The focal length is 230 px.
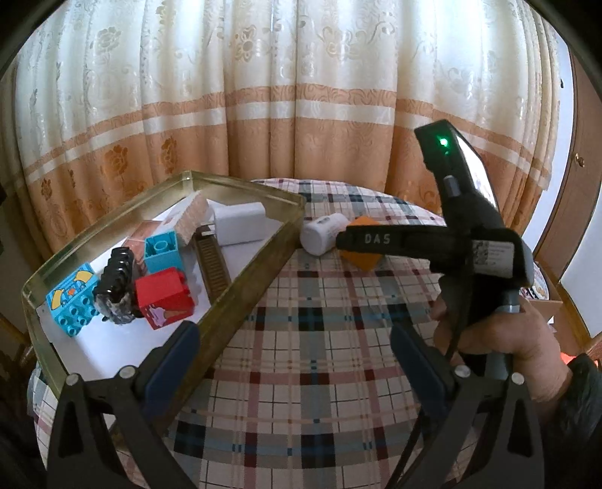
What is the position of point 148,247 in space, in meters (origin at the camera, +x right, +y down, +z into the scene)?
(-0.128, -0.009, 0.172)

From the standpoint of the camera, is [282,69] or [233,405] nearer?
[233,405]

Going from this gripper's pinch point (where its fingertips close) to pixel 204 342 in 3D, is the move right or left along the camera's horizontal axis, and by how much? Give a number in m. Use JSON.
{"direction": "left", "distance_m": 0.056}

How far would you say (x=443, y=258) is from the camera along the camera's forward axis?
0.10 metres

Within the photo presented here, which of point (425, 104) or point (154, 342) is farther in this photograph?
point (425, 104)

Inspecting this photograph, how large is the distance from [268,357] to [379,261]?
0.526ft

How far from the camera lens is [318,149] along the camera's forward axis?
393mm

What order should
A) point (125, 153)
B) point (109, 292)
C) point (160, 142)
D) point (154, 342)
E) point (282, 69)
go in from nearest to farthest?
point (109, 292) → point (154, 342) → point (282, 69) → point (160, 142) → point (125, 153)

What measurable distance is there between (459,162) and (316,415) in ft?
0.59

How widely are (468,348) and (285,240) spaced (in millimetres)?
175

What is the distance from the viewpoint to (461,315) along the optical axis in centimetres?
9.9

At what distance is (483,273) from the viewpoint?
0.284ft

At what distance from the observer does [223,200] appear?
0.30m

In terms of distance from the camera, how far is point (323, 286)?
0.707 ft

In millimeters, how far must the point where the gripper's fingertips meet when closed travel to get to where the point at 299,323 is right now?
56

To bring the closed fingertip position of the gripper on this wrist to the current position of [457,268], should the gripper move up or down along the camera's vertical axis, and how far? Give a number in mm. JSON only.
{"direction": "up", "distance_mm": 29}

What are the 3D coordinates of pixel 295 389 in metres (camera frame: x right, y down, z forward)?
(0.001, 0.090, 0.139)

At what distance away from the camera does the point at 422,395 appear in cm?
6.5

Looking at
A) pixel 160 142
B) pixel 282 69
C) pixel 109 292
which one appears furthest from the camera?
pixel 160 142

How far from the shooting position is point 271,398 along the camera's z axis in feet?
0.44

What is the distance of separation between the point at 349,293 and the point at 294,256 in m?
0.07

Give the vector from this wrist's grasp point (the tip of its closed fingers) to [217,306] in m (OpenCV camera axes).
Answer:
(-0.047, -0.005, 0.004)

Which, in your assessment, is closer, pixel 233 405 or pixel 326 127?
pixel 233 405

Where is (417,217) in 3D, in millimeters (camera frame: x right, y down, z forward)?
(189, -61, 312)

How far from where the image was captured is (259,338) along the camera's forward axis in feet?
0.56

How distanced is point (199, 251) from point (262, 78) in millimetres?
340

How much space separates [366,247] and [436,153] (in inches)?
3.15
